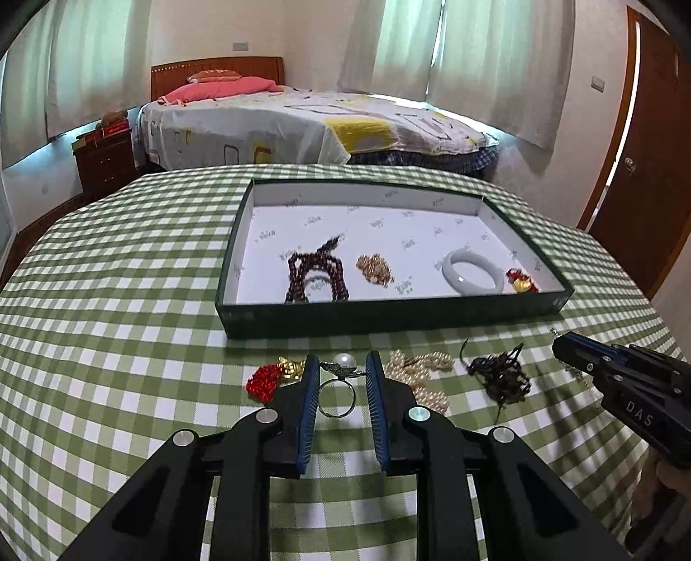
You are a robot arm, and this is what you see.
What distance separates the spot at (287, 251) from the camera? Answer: 259 millimetres
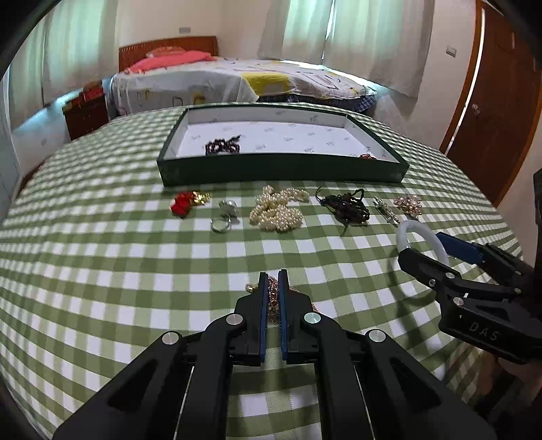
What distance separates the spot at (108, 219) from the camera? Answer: 165 millimetres
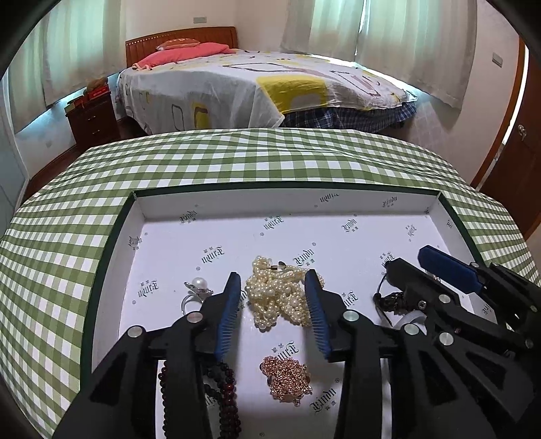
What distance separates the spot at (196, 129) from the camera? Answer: 544 millimetres
